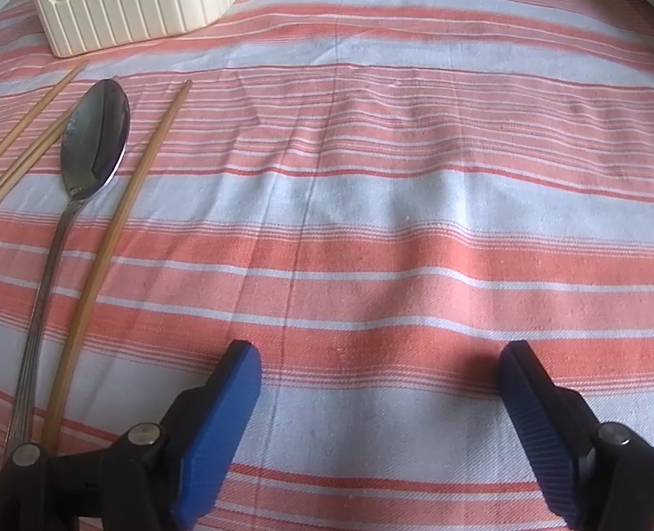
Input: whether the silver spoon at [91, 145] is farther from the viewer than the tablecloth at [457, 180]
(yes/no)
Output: yes
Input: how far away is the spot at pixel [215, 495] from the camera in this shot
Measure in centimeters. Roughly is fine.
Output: Roughly 8 cm from the viewpoint.
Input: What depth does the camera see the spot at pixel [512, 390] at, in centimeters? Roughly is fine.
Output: The spot at pixel [512, 390] sits about 10 cm away.
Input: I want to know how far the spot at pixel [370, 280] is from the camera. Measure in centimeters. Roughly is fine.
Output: Approximately 14 cm.
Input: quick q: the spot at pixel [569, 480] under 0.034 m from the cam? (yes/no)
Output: no
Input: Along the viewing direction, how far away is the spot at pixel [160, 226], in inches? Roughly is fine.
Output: The spot at pixel [160, 226] sits about 6 in away.
